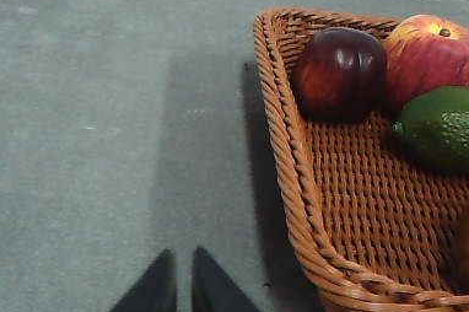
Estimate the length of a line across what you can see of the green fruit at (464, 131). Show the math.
Actual size ≈ 5.3 cm
Endpoints: (464, 86), (464, 172)
Size in the image = 172 − 86 = 86 px
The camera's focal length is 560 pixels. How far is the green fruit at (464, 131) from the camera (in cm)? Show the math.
Depth = focal length × actual size / size in the image = 560 × 5.3 / 86 = 34.5 cm
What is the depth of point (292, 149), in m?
0.27
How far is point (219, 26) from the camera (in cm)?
55.2
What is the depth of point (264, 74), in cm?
34.5
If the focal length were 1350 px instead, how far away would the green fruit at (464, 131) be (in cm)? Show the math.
Depth = focal length × actual size / size in the image = 1350 × 5.3 / 86 = 83.2 cm
